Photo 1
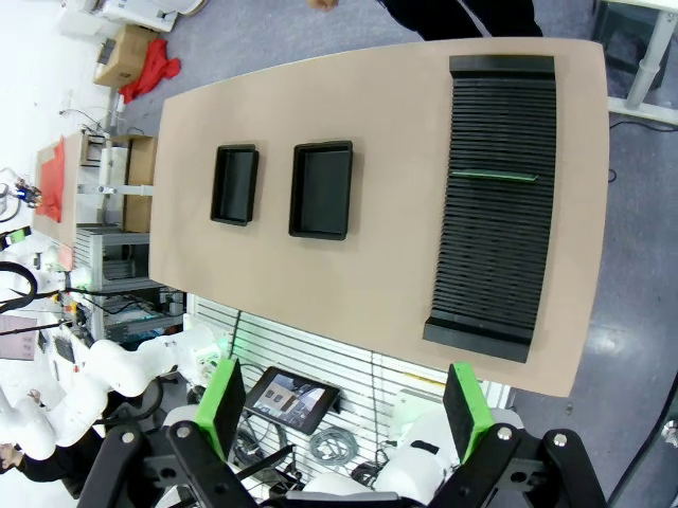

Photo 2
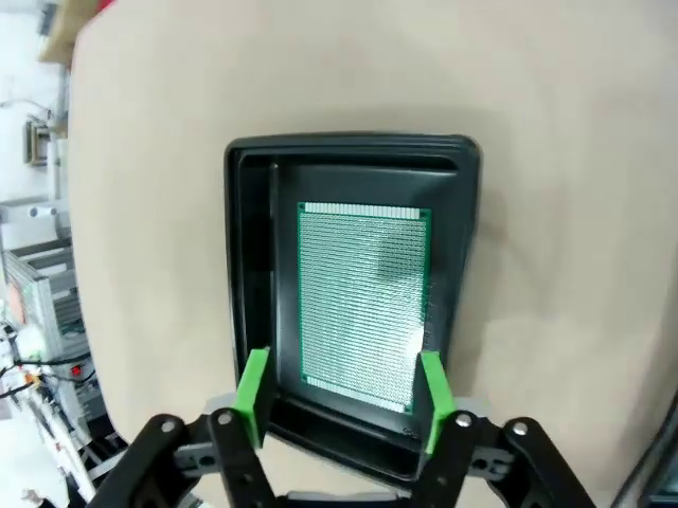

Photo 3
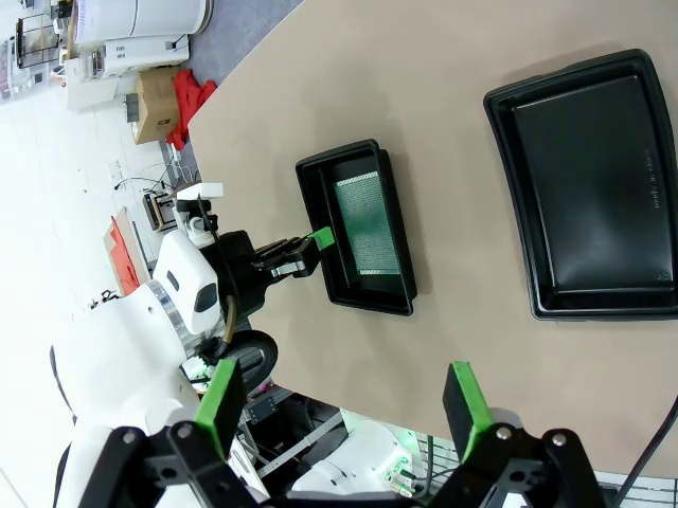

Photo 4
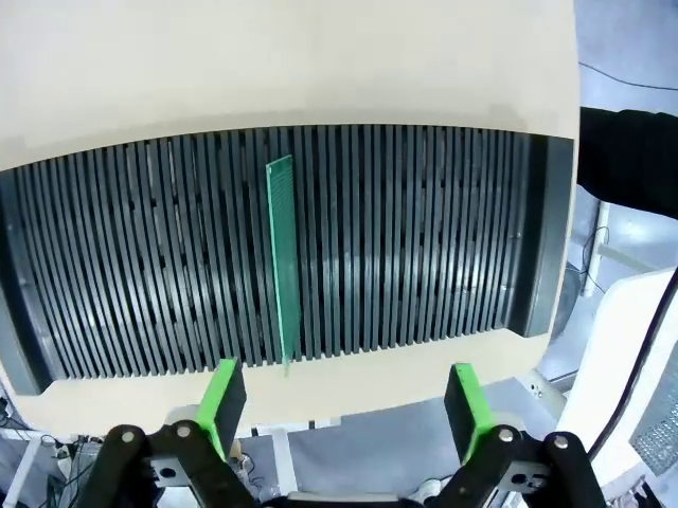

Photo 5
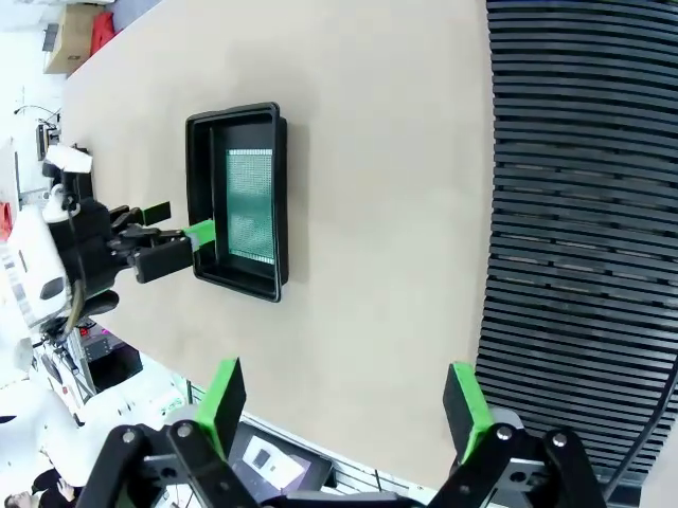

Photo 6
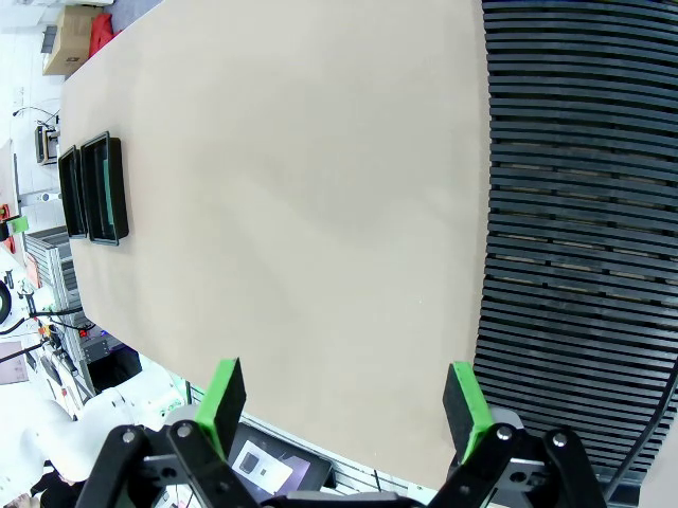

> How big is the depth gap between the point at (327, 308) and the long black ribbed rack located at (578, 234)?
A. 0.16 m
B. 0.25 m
A
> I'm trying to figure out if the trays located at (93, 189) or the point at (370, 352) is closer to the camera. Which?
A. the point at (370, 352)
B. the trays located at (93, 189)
A
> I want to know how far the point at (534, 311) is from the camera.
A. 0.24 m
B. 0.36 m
A
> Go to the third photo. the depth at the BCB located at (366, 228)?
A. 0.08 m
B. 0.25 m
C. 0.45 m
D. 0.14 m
C
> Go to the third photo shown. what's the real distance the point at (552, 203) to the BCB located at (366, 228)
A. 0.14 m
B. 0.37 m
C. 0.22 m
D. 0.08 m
C
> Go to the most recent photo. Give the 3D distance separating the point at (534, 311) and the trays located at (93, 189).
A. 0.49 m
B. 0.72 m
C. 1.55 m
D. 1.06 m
B
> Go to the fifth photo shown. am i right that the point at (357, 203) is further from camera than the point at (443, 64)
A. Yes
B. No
A
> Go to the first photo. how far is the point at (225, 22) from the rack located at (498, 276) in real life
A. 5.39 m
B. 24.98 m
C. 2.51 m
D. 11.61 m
C
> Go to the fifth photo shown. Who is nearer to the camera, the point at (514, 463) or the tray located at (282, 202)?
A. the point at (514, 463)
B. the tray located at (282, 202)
A
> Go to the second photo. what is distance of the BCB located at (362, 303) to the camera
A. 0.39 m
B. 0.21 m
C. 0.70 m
B
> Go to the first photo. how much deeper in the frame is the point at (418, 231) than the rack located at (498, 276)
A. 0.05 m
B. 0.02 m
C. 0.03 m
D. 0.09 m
D
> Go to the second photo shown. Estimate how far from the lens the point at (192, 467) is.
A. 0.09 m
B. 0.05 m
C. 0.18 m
A
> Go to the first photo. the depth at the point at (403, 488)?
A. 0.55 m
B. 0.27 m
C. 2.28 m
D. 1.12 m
A
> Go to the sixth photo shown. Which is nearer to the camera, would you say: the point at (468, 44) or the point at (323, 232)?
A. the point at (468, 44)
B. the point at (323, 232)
A
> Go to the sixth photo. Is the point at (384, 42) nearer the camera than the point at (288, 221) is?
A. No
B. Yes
B
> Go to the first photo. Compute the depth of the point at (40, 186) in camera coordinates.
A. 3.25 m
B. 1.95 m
B
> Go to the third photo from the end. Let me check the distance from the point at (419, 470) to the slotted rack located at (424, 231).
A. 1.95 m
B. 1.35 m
A
